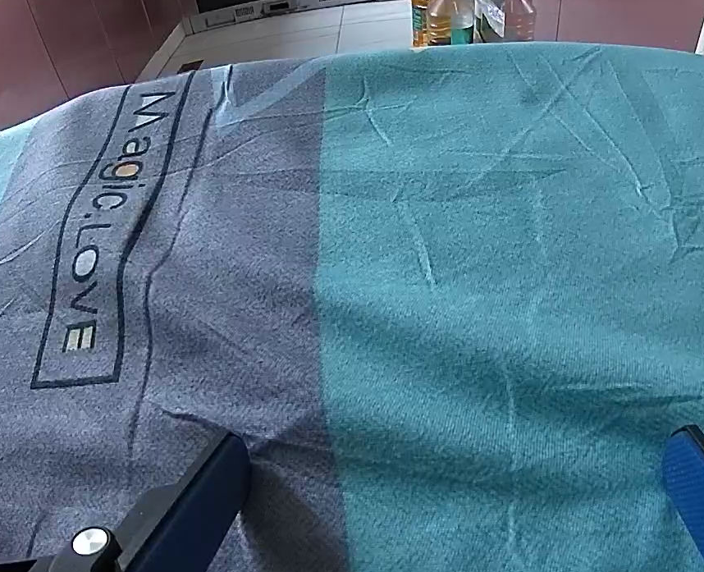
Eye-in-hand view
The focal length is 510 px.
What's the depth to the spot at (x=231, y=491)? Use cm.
10
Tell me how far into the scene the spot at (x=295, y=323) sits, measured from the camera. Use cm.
13
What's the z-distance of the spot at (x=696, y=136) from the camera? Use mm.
152
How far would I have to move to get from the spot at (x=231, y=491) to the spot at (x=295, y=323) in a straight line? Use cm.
5
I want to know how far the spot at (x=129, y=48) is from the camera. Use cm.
159
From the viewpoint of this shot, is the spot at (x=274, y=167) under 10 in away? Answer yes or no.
Yes
